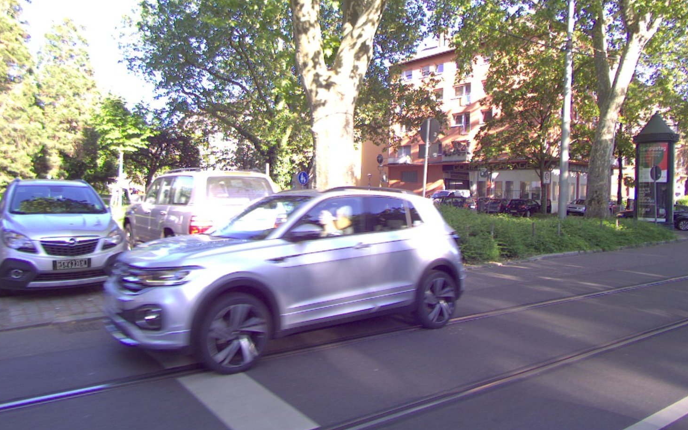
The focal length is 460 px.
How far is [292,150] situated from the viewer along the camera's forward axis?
1592 inches

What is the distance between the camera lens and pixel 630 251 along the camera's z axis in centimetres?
1421

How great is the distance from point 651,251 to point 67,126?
49.3 m

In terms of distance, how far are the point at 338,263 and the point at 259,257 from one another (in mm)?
854

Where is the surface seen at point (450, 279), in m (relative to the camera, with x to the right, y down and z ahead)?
(1.26, 0.74, 5.62)

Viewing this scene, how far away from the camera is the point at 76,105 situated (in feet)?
134

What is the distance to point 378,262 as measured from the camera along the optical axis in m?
4.82

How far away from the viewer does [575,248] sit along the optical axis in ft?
47.1

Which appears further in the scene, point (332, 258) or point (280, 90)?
point (280, 90)

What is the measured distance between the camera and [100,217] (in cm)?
680

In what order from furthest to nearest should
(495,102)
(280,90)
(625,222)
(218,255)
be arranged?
(495,102)
(625,222)
(280,90)
(218,255)

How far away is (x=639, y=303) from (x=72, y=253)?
315 inches

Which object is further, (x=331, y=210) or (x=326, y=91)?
(x=326, y=91)

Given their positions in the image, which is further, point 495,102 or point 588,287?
point 495,102

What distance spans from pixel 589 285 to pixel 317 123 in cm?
629

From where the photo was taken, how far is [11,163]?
30.3 meters

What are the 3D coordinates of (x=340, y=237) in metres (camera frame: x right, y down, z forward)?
(-0.04, 0.22, 4.57)

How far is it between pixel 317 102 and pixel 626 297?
7009 millimetres

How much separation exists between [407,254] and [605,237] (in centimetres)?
1383

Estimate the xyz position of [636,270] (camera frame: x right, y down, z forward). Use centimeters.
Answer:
(609, 110, 1014)

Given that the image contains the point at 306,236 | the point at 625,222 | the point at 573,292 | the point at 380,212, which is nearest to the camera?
the point at 306,236

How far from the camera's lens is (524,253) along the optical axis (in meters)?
12.9

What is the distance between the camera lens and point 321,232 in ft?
14.8
